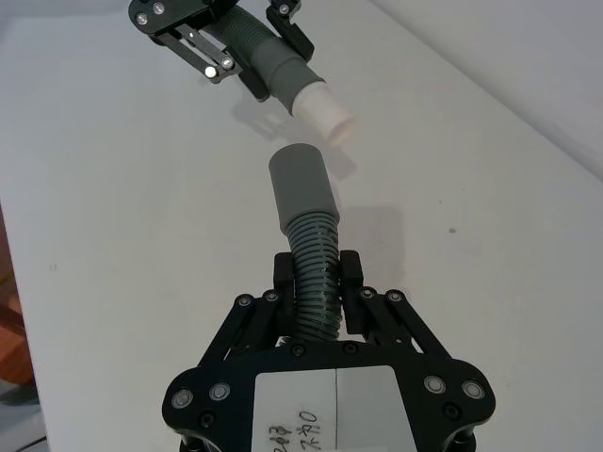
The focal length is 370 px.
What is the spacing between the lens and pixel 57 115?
0.378 m

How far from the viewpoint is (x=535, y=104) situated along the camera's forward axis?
0.380 metres

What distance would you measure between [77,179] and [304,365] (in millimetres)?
320

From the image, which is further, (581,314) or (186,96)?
(186,96)

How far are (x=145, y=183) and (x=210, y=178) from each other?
5.9 centimetres

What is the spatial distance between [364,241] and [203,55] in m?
0.190

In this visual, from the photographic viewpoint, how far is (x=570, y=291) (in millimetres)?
286

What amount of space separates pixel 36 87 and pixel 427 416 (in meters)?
0.489

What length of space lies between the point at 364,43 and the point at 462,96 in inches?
5.37

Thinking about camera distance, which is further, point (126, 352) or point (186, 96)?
point (186, 96)

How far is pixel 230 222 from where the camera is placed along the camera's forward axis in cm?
32.2

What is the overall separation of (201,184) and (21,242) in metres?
0.157

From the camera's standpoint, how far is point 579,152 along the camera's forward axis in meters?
0.355

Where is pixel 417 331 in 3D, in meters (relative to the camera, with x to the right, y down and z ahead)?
(0.042, 0.039, 0.136)

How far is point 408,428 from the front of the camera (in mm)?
96

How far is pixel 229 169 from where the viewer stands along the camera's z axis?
0.347m

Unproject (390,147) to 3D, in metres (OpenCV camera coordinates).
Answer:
(0.087, -0.078, 0.367)

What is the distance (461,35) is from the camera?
0.414 m

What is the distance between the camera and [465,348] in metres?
0.257

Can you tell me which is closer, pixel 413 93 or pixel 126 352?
pixel 126 352

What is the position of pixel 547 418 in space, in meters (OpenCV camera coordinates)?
(0.156, 0.123, 0.233)
